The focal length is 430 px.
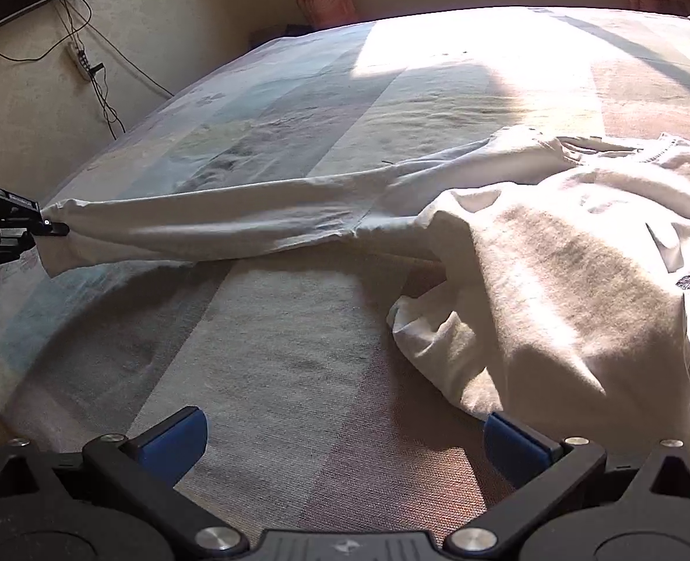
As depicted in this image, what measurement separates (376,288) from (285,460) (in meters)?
0.152

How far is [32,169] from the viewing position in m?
1.363

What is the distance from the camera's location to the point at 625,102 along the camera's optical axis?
47.9 cm

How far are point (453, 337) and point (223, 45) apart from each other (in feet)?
8.472

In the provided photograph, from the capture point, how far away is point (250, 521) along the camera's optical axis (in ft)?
0.753

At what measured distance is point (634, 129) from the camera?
421mm

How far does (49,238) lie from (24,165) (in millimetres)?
1311

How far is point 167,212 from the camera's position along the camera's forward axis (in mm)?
462

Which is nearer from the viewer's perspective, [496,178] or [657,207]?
[657,207]

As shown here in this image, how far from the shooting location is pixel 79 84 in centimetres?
149.1

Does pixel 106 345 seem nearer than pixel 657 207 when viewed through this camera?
No

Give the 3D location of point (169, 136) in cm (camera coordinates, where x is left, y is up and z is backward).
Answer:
(39.8, 33.4, -90.5)

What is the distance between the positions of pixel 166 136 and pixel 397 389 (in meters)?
0.897

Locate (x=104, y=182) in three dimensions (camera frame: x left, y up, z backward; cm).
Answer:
(52.1, 22.1, -83.1)

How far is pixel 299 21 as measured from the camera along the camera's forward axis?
7.862 ft

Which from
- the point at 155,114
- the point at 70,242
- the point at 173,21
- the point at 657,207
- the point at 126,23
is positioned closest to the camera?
the point at 657,207

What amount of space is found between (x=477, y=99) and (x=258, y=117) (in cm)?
40.7

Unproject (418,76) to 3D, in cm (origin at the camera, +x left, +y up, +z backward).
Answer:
(-13.0, 36.8, -71.7)

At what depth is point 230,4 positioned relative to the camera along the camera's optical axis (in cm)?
222.3

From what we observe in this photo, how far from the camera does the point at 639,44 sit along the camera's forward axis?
0.688 m

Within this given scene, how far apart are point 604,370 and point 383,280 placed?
8.33 inches

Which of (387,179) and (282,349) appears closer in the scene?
(282,349)

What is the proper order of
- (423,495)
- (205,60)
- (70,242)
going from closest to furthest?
(423,495)
(70,242)
(205,60)
